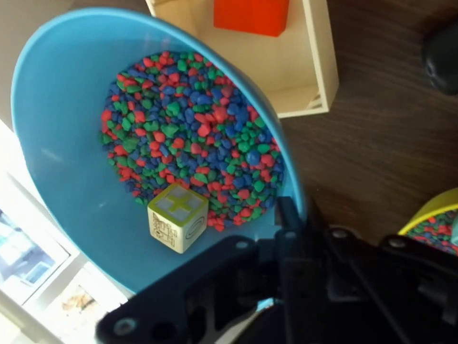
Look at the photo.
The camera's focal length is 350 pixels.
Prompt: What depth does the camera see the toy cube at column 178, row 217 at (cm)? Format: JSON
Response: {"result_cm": 21.5}

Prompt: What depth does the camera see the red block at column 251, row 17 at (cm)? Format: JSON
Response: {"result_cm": 30.0}

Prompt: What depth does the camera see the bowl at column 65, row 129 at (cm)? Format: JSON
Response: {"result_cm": 21.6}

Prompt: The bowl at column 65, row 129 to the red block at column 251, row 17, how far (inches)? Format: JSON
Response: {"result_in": 7.1}

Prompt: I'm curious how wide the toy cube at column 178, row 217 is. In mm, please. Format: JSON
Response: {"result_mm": 41}

